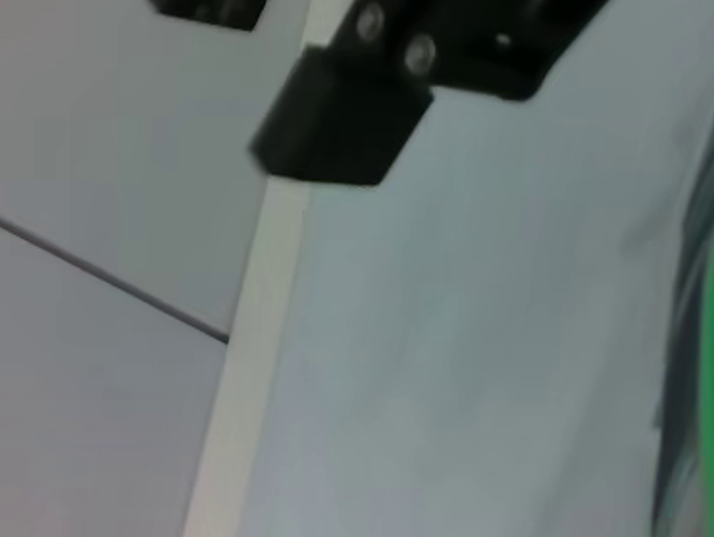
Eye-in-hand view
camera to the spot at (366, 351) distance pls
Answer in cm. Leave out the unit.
38.9
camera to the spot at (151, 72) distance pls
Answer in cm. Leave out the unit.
42.2
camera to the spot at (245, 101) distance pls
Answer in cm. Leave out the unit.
45.3
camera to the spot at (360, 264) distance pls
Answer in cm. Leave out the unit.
40.6
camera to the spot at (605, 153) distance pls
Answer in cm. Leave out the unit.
34.8
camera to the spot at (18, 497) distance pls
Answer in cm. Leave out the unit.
37.0
